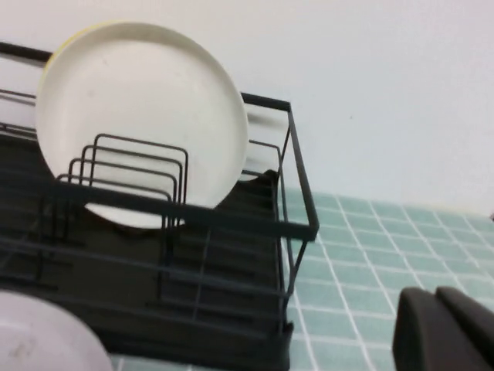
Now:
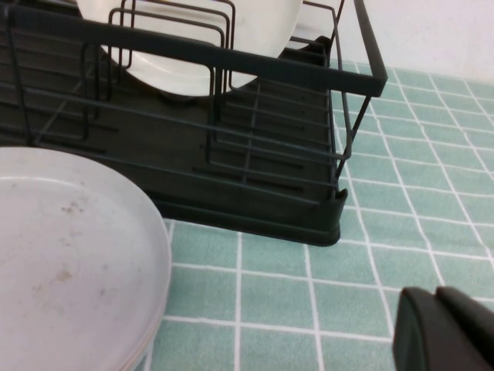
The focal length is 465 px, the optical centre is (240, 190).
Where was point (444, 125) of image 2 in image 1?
[384, 250]
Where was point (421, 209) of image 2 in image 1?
[366, 336]
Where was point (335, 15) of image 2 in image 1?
[280, 154]
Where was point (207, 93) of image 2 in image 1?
[160, 229]
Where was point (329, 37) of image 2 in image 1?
[276, 171]
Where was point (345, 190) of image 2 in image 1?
[291, 323]
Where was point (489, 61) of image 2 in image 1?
[421, 189]
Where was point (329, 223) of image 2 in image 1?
[278, 357]
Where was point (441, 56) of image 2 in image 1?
[378, 185]
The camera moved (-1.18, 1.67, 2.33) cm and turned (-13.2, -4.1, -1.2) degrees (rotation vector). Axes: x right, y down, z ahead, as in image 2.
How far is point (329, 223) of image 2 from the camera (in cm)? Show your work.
In image 1: (278, 357)
Lens distortion: small
With the camera's turn undone = (278, 357) rotated by (13.2, 4.1, 1.2) degrees = (307, 245)
Parallax in x = 307 − 329 = -22 px
Pixels from centre = 307 − 240 = 67 px
Depth = (focal length × move right − pixels from centre × move ahead) / parallax = (465 × (-1.18) − 67 × 2.33) / (-22) = (-548.7 − 156.11) / (-22) = -704.81 / (-22) = 32.0 cm
